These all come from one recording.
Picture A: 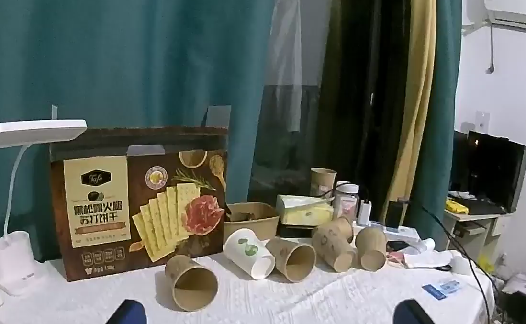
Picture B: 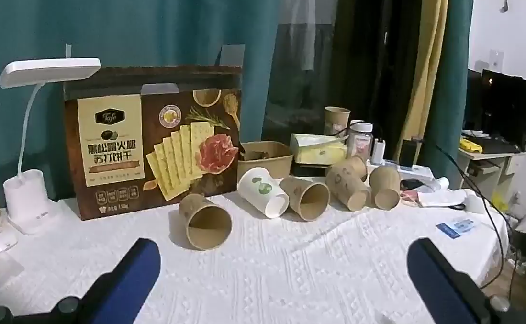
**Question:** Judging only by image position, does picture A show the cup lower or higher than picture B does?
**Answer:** lower

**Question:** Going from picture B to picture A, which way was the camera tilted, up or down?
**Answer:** up

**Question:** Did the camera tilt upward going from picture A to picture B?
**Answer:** no

